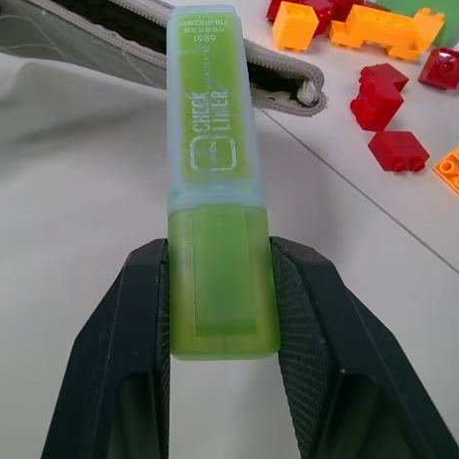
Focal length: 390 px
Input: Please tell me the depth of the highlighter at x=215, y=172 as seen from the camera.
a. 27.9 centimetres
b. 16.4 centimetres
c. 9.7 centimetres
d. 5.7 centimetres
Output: c
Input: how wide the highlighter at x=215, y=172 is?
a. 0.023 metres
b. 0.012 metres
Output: a
